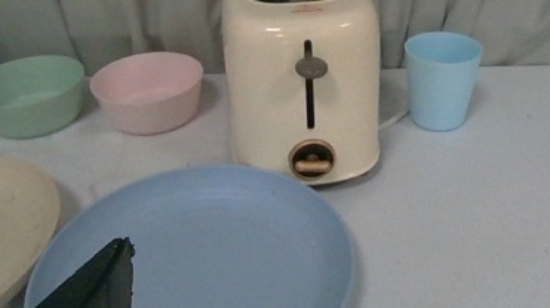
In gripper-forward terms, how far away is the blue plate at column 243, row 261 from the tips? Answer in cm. 25.7 cm
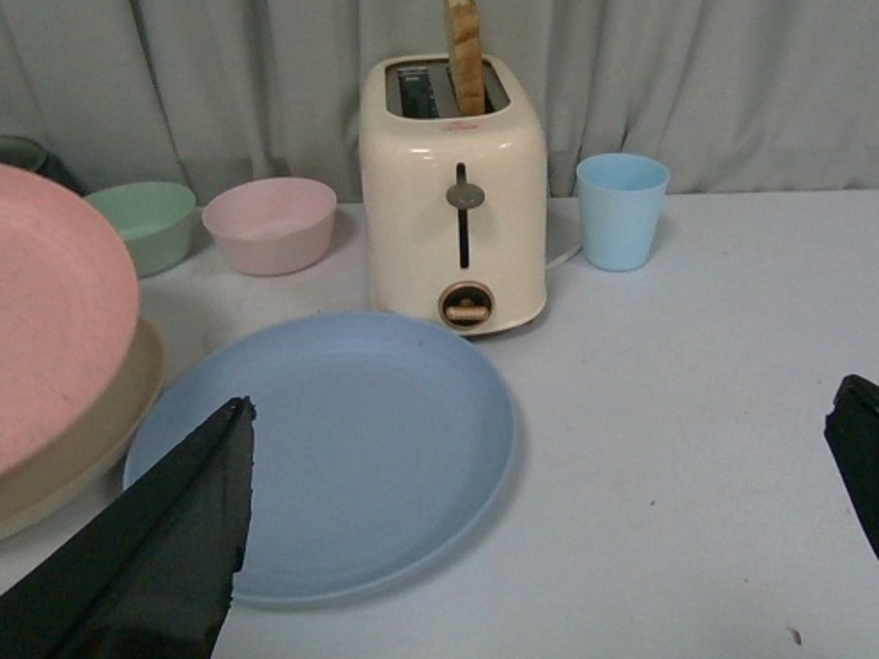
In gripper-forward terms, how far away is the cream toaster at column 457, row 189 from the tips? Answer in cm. 33.1 cm
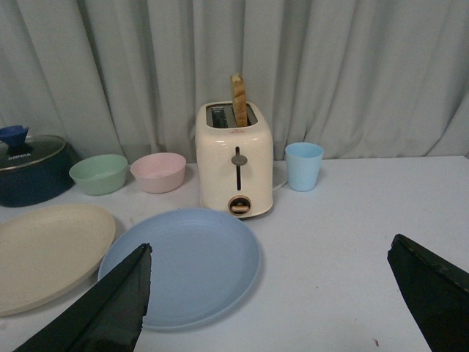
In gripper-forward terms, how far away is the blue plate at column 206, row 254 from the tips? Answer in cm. 25.8 cm
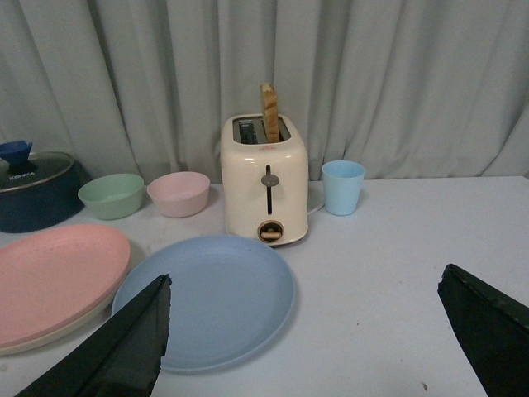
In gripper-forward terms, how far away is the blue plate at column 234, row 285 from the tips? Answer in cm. 26.1 cm
